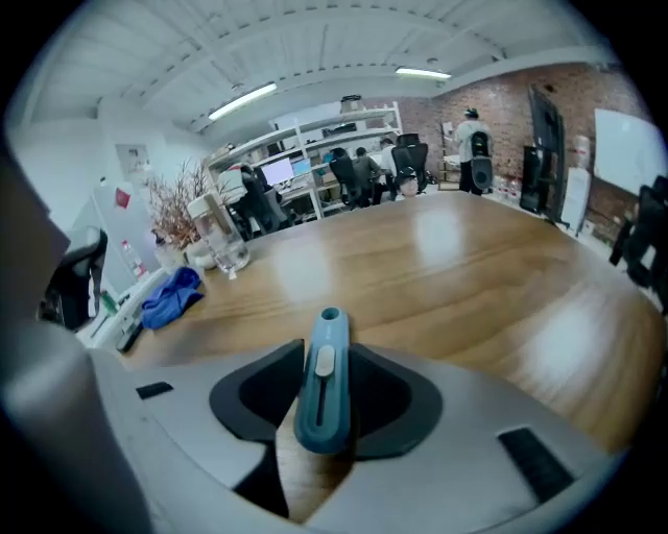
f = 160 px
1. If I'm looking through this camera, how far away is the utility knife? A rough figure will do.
Approximately 9 cm.
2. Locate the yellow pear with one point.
This image doesn't seem to have a yellow pear in it.
